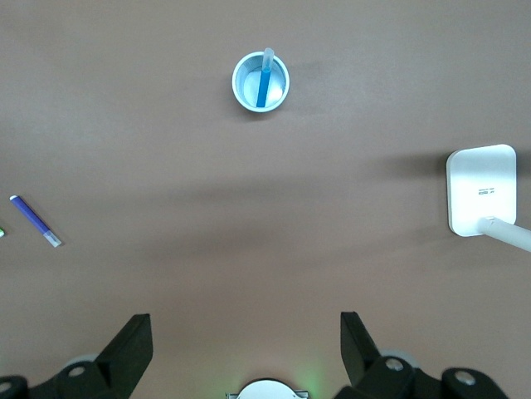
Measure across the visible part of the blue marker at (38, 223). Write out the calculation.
Real span ≈ 13.2 cm
Edges: (12, 196), (58, 245)
Span in the image = √((58 − 12)² + (245 − 196)²) = 67 px
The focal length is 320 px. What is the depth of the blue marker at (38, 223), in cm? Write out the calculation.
Distance from the camera = focal length × real span ÷ span in the image = 320 × 13.2 ÷ 67 = 63.0 cm
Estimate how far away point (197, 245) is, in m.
0.664
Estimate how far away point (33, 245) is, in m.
0.679
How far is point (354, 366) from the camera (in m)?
0.124
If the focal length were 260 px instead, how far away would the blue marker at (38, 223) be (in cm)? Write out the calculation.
Distance from the camera = focal length × real span ÷ span in the image = 260 × 13.2 ÷ 67 = 51.2 cm
